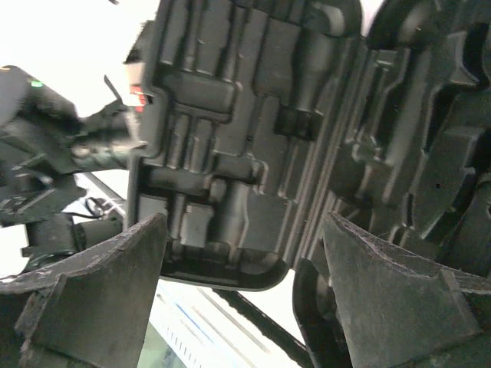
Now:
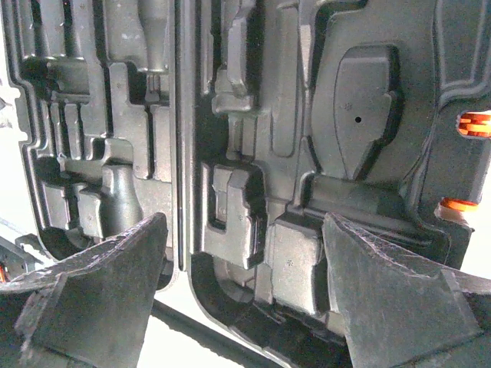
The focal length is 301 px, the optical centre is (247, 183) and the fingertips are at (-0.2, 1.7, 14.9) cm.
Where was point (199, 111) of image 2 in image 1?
[340, 152]
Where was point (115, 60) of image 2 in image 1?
[266, 93]
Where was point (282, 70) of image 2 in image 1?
[411, 134]
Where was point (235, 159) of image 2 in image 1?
[360, 199]
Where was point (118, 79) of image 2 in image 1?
[270, 110]
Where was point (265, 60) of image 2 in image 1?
[399, 123]
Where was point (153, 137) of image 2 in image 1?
[285, 163]
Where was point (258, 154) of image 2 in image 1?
[375, 199]
